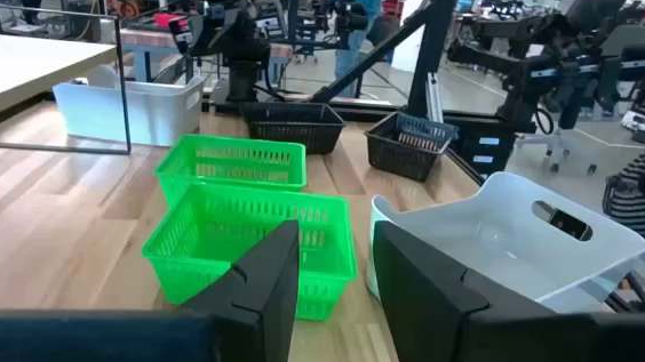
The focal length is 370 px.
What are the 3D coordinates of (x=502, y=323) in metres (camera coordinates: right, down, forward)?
(0.025, 0.020, 0.052)

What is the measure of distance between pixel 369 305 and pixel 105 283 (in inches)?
8.75

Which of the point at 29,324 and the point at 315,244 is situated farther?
the point at 315,244

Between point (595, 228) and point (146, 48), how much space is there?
1.685m

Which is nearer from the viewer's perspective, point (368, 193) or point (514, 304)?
point (514, 304)

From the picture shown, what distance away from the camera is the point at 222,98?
2.368 ft

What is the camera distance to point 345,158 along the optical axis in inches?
23.39

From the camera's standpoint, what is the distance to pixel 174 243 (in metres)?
0.304

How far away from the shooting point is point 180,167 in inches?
16.55

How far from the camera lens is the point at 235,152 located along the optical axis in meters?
0.460

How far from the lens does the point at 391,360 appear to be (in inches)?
10.81

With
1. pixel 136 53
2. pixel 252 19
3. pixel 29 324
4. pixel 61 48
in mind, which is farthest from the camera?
pixel 136 53

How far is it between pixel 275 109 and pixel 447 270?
59.2 cm

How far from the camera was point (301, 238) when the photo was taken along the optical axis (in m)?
0.373

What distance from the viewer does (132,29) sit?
155.4 centimetres

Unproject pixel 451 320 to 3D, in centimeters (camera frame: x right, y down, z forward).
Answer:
(2.2, 2.4, 6.4)

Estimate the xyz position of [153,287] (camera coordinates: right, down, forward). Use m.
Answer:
(-0.141, 0.089, 0.304)

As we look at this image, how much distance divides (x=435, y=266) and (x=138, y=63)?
1805mm

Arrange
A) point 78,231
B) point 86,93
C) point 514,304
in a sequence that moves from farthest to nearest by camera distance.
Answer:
point 86,93
point 78,231
point 514,304

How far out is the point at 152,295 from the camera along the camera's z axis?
297 millimetres

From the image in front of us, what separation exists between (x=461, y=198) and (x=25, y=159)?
0.580 meters

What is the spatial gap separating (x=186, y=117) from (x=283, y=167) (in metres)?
0.202

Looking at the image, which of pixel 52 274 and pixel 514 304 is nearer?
pixel 514 304
